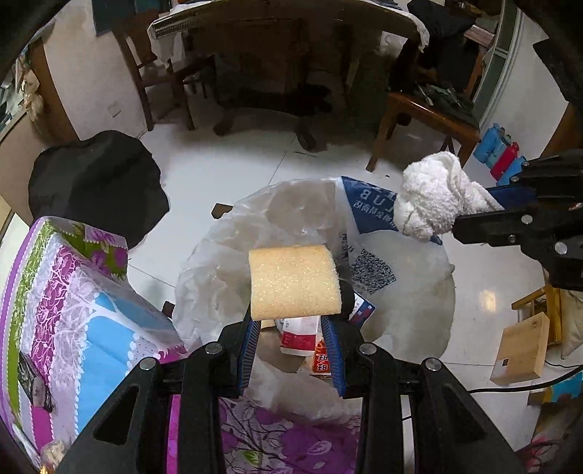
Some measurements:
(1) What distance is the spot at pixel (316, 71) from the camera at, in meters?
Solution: Roughly 1.250m
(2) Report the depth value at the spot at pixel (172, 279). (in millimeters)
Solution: Roughly 702mm
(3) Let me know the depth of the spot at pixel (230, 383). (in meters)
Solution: Roughly 0.064m
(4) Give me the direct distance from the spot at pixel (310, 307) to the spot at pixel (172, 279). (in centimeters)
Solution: Roughly 74.8cm
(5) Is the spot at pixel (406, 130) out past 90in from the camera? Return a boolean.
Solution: False
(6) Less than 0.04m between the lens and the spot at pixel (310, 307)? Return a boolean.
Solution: False
